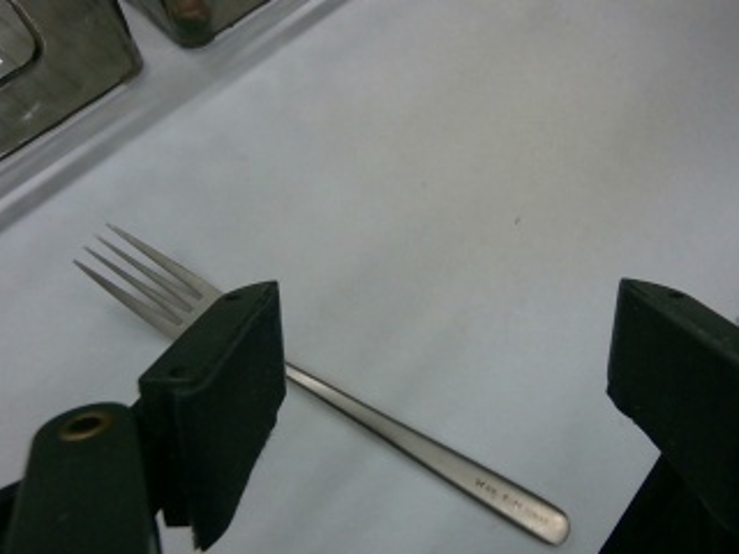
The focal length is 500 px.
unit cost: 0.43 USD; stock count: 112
**Let me check the distance from the fork at pixel x=405, y=435 to point x=379, y=282. I need it in m. Digits only.**
0.059

**Would you say the fork at pixel x=405, y=435 lies more than 0.44m from where the camera is? (yes/no)**
no

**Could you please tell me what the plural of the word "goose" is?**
Geese

**Find the depth of point x=86, y=165. I need it in m. Digits only.**
0.209

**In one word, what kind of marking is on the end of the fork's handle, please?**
Lettering

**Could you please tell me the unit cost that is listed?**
The unit cost is 0.43 USD.

**Looking at this photo, is point x=691, y=100 or point x=580, y=504 farther from where the picture was taken?**
point x=691, y=100

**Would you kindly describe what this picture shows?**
A metal fork lies on a white surface between two dark gripper fingers, with part of some shiny, see-through or metallic items at the top left.

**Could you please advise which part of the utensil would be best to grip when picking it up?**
By its handle

